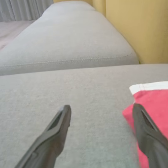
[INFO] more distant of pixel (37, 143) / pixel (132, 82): pixel (132, 82)
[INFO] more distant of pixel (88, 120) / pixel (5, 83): pixel (5, 83)
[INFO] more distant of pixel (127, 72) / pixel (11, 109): pixel (127, 72)
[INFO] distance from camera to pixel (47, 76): 14.2 inches
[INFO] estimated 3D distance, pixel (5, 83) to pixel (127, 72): 10.4 inches
